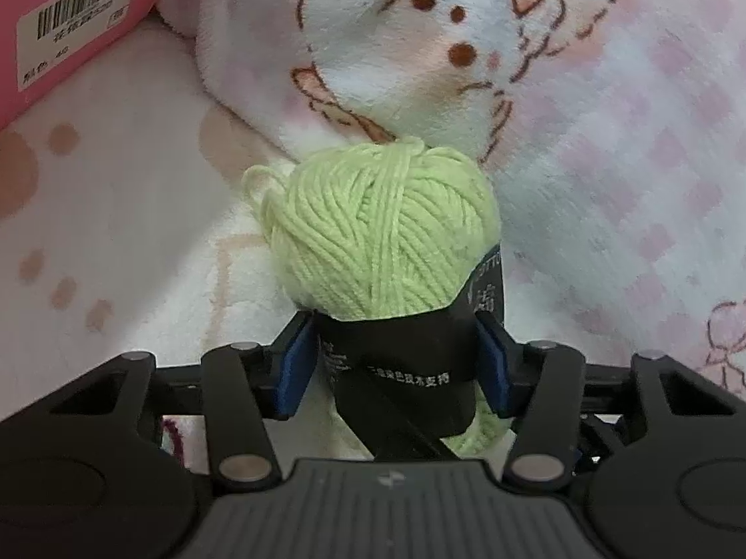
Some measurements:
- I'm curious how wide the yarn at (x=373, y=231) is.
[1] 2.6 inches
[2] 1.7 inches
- [1]
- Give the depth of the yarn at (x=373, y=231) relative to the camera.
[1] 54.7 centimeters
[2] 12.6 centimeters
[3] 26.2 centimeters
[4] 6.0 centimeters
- [2]
